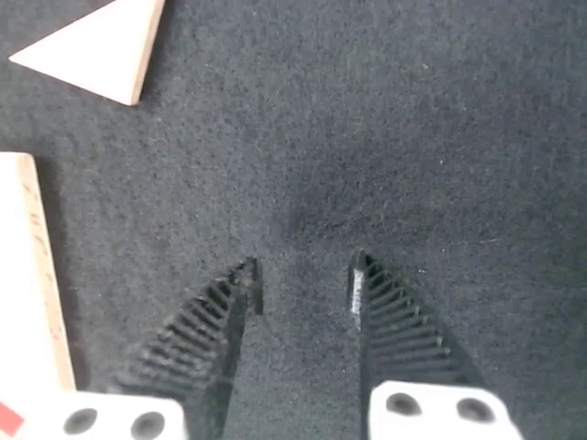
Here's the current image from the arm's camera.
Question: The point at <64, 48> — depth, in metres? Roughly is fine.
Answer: 0.11 metres

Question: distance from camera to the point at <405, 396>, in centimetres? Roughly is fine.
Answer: 8 centimetres

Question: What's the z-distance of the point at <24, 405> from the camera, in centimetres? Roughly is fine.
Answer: 15 centimetres

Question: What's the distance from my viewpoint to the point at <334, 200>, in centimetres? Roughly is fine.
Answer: 13 centimetres

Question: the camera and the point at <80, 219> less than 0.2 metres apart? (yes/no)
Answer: yes

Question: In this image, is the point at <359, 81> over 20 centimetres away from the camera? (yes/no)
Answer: no

